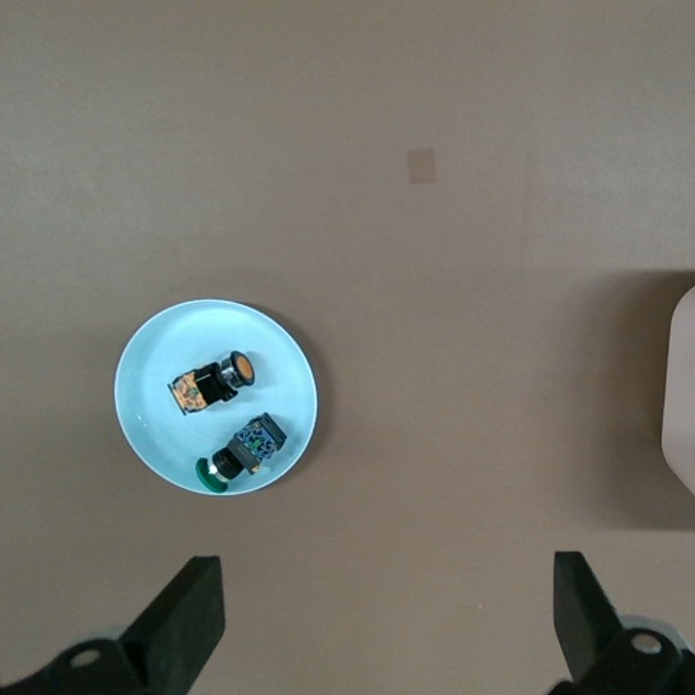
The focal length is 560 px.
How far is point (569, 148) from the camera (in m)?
0.50
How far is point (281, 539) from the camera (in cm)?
55.6
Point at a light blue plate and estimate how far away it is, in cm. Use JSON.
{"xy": [193, 333], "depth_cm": 52.0}
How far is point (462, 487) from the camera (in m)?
0.55
